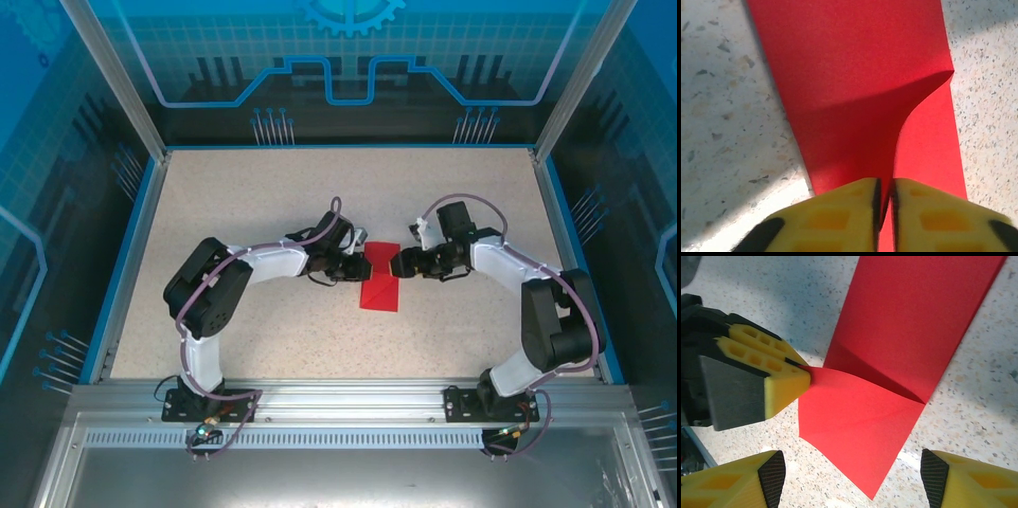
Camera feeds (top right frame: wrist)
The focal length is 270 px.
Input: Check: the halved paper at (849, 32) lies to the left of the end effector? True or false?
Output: true
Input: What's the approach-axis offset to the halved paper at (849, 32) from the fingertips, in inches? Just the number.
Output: 1.8
